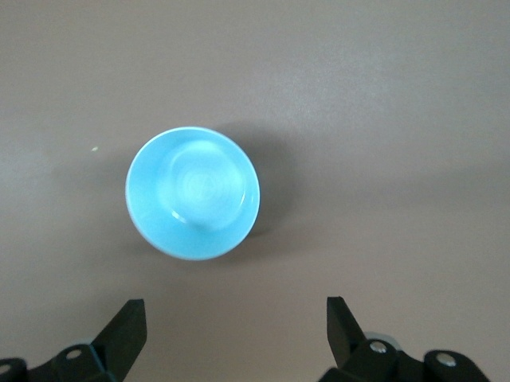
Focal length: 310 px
[request] Would you mind estimating how wide the blue bowl is? Tell me briefly.
[reply] 4.8 inches wide.
